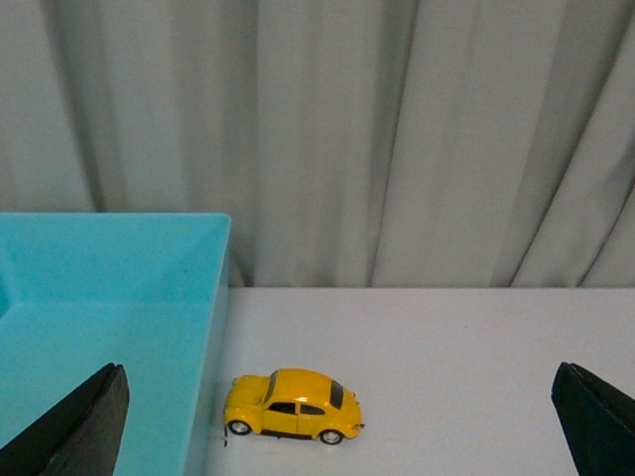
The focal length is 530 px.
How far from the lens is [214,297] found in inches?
15.01

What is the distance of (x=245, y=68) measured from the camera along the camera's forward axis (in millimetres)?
448

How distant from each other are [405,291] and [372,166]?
0.150m

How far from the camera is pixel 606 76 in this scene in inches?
18.51

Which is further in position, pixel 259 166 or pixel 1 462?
pixel 259 166

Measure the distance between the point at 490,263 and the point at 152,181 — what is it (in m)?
0.355

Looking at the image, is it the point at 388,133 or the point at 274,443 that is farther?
the point at 388,133

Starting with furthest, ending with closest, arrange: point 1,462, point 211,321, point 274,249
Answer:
point 274,249, point 211,321, point 1,462

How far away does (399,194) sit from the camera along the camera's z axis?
51.0 cm

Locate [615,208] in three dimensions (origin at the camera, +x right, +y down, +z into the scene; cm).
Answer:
(29.9, -3.0, 54.9)

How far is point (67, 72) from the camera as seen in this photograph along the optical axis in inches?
17.05

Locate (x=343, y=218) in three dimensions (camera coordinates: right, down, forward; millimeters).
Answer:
(25, -19, 525)

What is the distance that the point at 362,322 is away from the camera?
1.731 ft

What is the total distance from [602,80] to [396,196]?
20.0 centimetres

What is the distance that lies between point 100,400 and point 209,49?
0.395 metres

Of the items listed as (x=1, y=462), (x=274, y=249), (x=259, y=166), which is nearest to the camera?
(x=1, y=462)

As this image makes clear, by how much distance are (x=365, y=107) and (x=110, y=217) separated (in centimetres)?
25.1

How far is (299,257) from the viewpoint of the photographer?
55.3 cm

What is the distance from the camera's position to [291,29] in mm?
415

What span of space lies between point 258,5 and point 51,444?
39.4cm

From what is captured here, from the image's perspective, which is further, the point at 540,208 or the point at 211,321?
the point at 540,208

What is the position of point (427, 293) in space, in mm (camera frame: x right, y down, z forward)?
(117, 60, 578)

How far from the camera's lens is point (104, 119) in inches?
18.28
